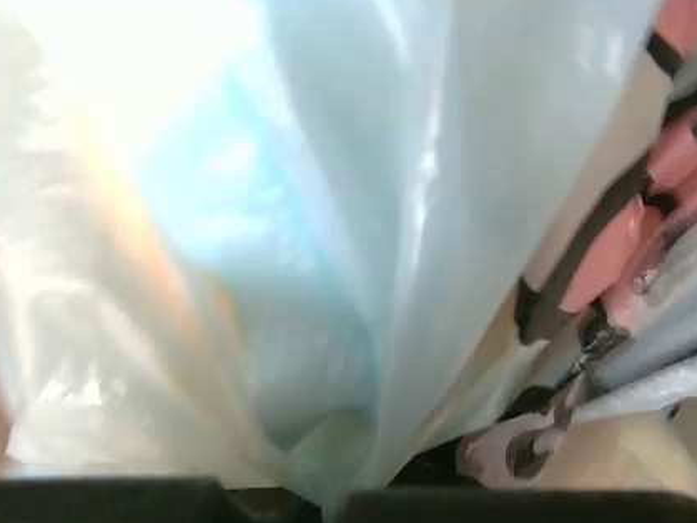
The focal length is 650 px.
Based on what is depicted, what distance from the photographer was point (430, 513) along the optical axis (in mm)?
32

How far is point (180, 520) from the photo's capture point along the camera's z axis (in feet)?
0.112

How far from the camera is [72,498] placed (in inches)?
1.33

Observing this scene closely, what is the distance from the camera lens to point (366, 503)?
0.108 ft
